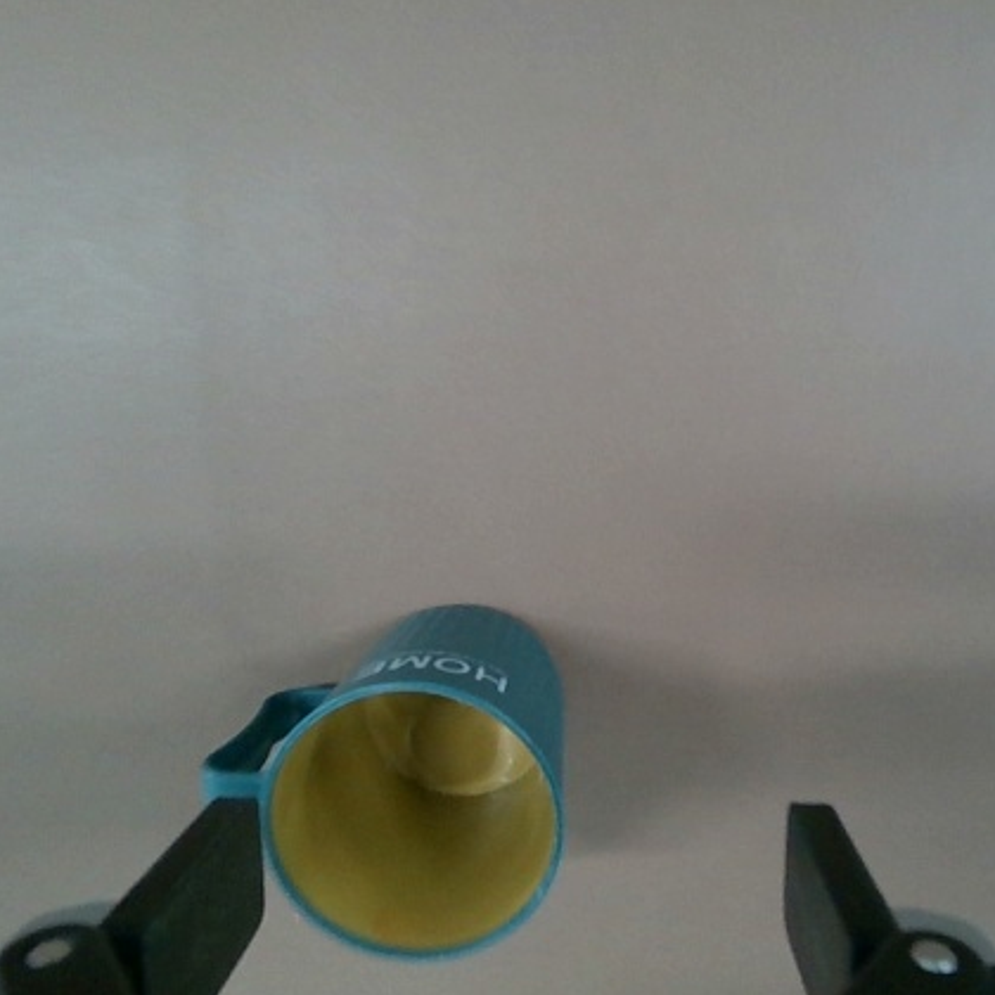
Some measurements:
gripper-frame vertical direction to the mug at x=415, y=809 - down
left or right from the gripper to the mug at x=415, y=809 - left
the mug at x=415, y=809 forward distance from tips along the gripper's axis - 16.3 cm
